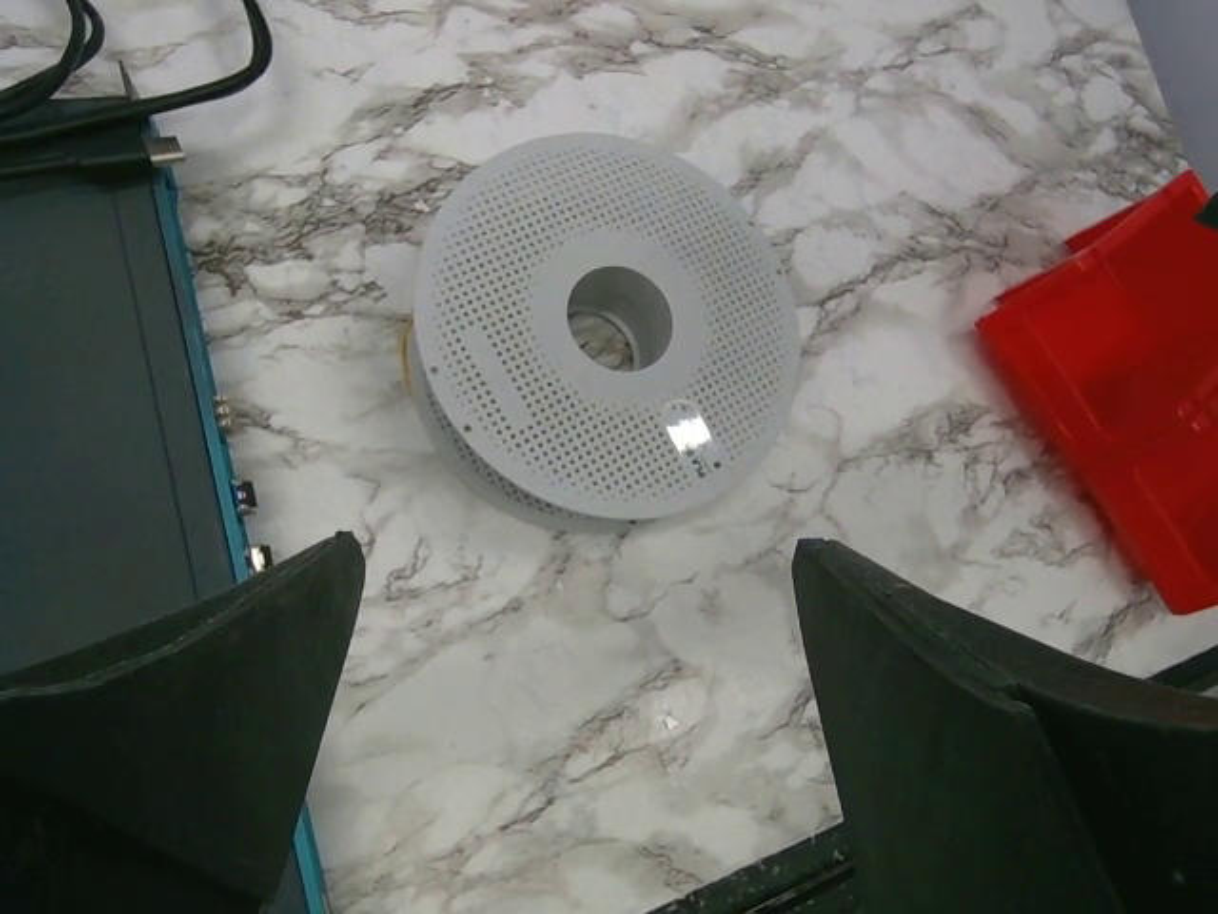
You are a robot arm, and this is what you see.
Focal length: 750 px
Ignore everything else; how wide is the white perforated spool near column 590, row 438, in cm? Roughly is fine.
20 cm.
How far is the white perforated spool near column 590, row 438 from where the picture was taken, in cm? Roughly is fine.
35 cm.
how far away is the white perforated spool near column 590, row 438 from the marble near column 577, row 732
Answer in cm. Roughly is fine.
16 cm.
